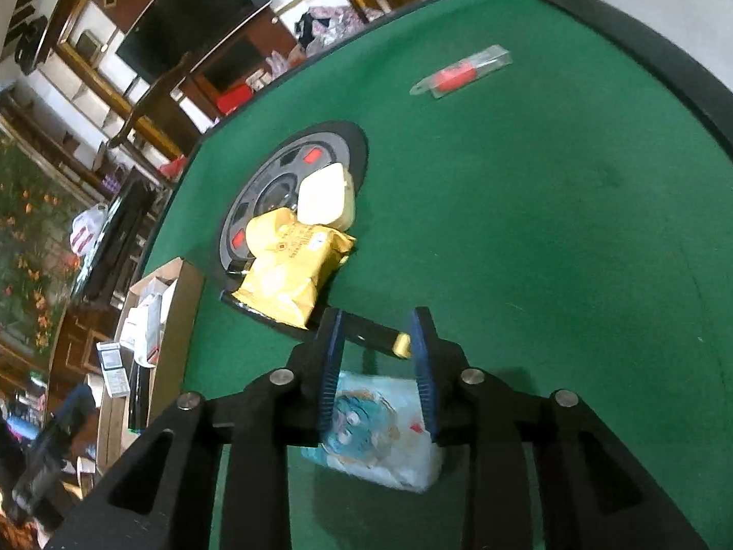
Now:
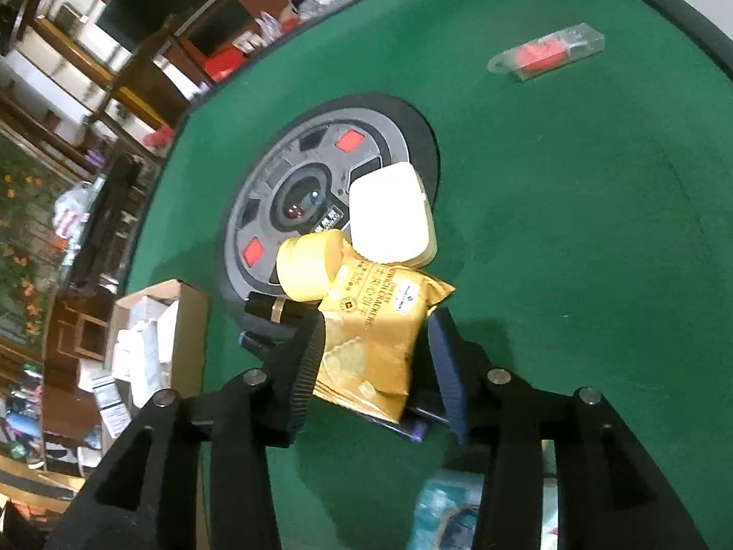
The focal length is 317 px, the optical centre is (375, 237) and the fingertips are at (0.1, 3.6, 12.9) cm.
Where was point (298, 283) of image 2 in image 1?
[259, 244]
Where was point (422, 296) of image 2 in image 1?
[328, 240]
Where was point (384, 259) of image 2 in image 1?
[313, 223]
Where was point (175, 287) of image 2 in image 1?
[177, 266]
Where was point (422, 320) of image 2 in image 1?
[327, 256]
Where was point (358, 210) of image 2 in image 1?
[304, 196]
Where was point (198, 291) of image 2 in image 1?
[195, 269]
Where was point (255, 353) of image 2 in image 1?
[229, 304]
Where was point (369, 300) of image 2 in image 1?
[295, 243]
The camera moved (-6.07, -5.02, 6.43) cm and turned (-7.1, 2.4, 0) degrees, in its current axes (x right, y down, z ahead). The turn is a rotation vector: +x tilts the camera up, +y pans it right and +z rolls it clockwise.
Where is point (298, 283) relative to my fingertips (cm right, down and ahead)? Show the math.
Same point in image 1: (259, 244)
Lens distortion: small
Without the rotation = (259, 244) rotated by (7.1, -2.4, 0) degrees = (243, 204)
Parallax in y = 204 − 283 = -79 px
Pixels from centre = 204 − 237 = -33 px
Depth = (focal length × move down − pixels from centre × move ahead) ÷ parallax = (317 × (-5.02) − (-33) × 6.43) ÷ (-79) = (-1591.34 − (-212.19)) ÷ (-79) = -1379.15 ÷ (-79) = 17.5 cm
Right of the camera = (x − centre x) × depth ÷ focal length = (298 − 375) × 17.5 ÷ 317 = -4.3 cm
Down from the camera = (y − centre y) × depth ÷ focal length = (283 − 237) × 17.5 ÷ 317 = 2.5 cm
From the fingertips = (right, down, depth) − fingertips = (-4.3, 2.5, 17.5) − (0.1, 3.6, 12.9) = (-4.4, -1.1, 4.6) cm
Between the fingers? no
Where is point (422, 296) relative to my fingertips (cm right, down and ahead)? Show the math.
Same point in image 1: (328, 240)
Lens distortion: small
Without the rotation = (328, 240) rotated by (7.1, -2.4, 0) degrees = (314, 200)
Parallax in x = 314 − 422 = -108 px
Pixels from centre = 314 − 375 = -61 px
Depth = (focal length × move right − pixels from centre × move ahead) ÷ parallax = (317 × (-6.07) − (-61) × 6.43) ÷ (-108) = (-1924.19 − (-392.23)) ÷ (-108) = -1531.96 ÷ (-108) = 14.2 cm
Right of the camera = (x − centre x) × depth ÷ focal length = (422 − 375) × 14.2 ÷ 317 = 2.1 cm
Down from the camera = (y − centre y) × depth ÷ focal length = (296 − 237) × 14.2 ÷ 317 = 2.6 cm
From the fingertips = (right, down, depth) − fingertips = (2.1, 2.6, 14.2) − (0.1, 3.6, 12.9) = (2.0, -1.0, 1.3) cm
Between the fingers? maybe
